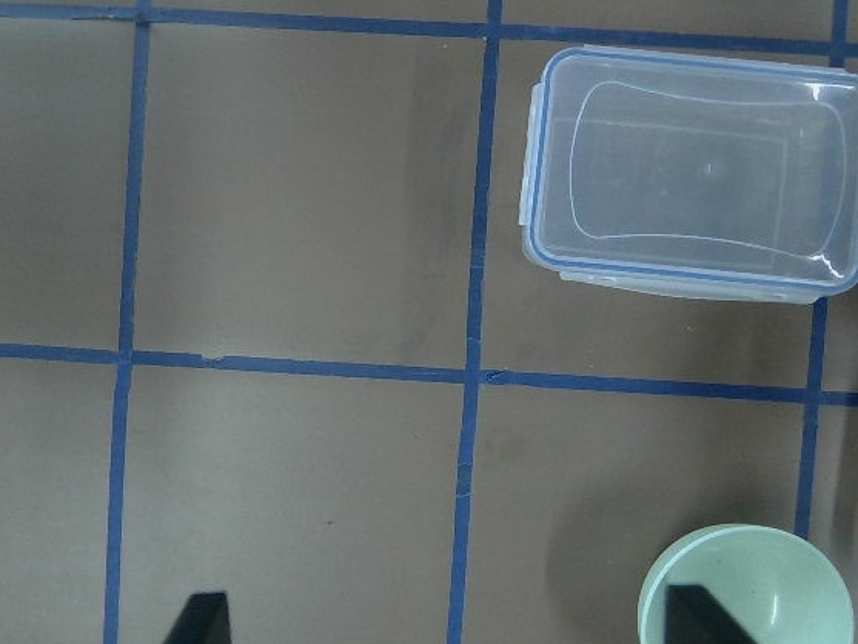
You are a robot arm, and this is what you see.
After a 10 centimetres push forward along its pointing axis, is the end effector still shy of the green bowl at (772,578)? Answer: yes
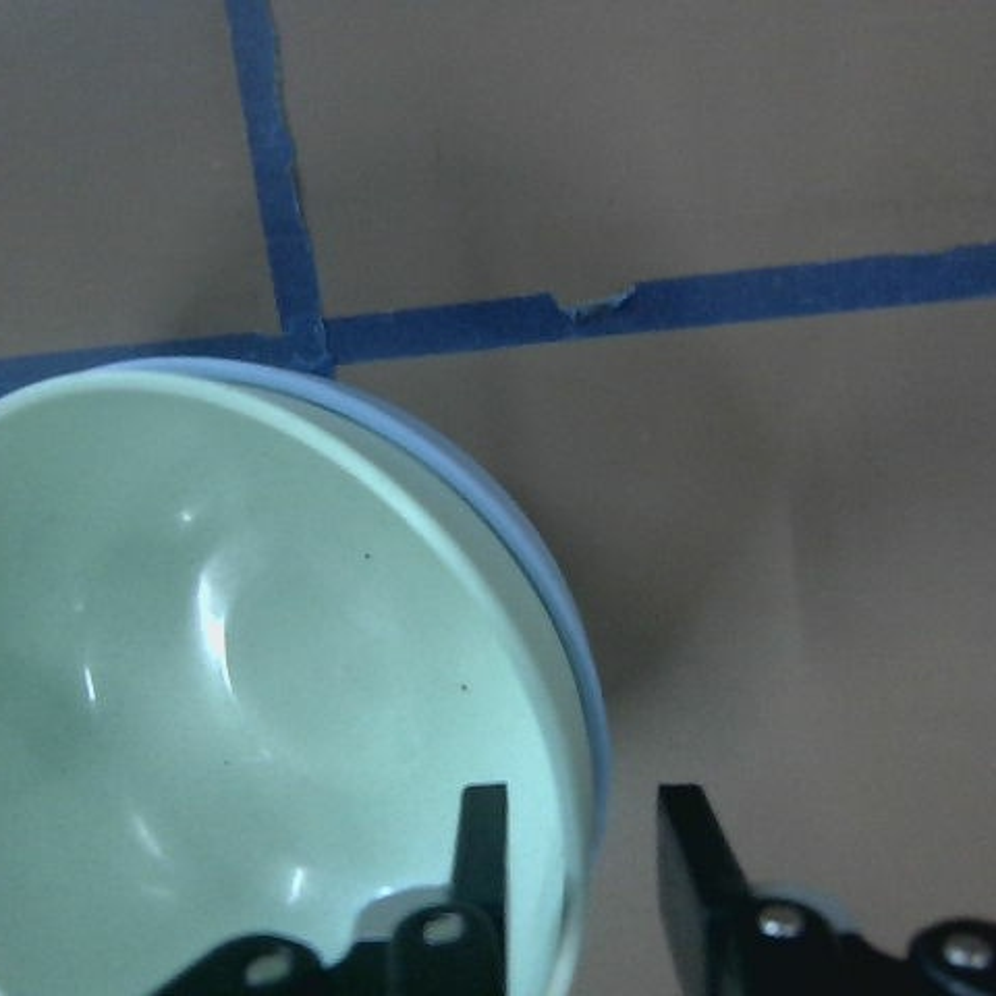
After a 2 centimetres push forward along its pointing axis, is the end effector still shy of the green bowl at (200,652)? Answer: yes
